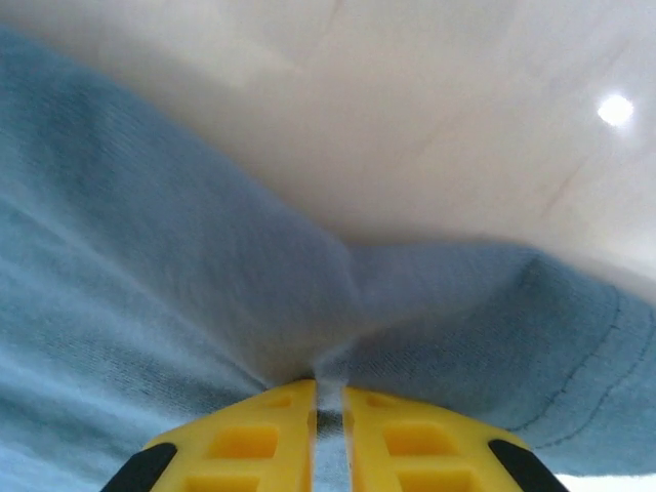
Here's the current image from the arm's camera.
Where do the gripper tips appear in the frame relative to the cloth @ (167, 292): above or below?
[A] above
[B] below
B
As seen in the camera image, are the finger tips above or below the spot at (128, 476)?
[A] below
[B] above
B
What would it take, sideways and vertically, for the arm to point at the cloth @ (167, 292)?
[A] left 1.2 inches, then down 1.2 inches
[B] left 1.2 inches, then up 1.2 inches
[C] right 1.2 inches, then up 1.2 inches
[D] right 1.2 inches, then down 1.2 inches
B
